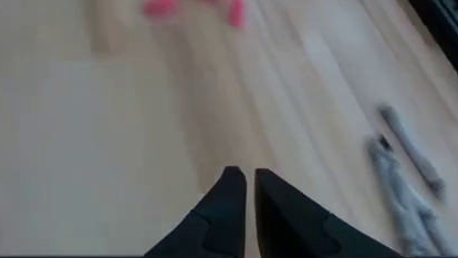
[request] How far must I push the gripper forward so the fingertips line up with the grey crayon @ (387, 112) (millimeters)?
[reply] 163 mm
[request] Which way is the grey crayon @ (387, 112) from the gripper, left or right?
[reply] Right
